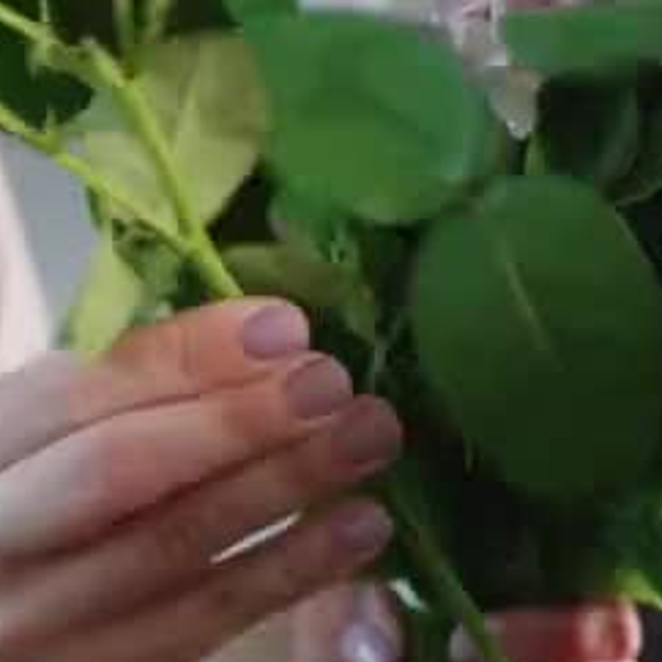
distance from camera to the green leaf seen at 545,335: 812 mm
